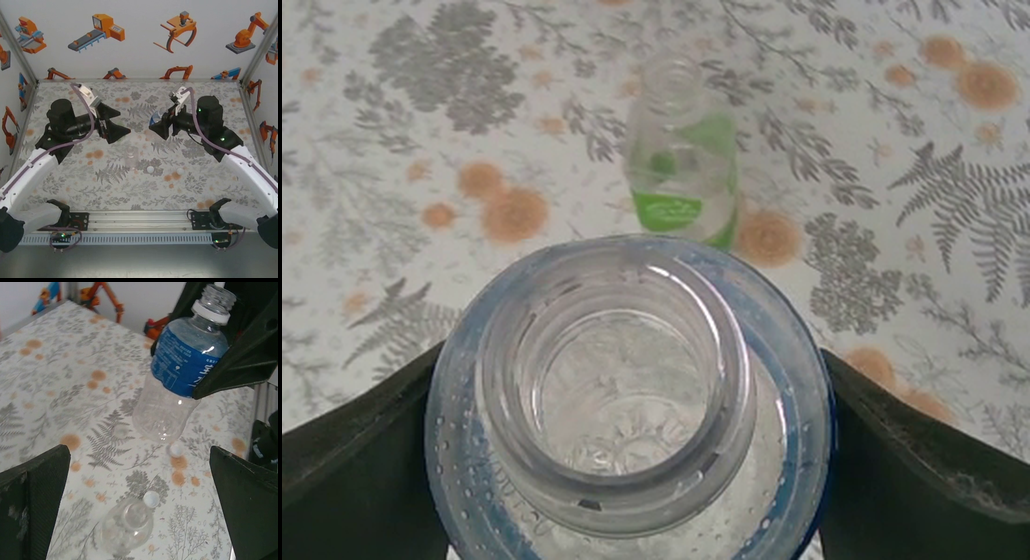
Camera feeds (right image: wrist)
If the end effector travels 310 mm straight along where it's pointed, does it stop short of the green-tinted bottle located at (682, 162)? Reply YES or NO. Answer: NO
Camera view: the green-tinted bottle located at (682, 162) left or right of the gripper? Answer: Right
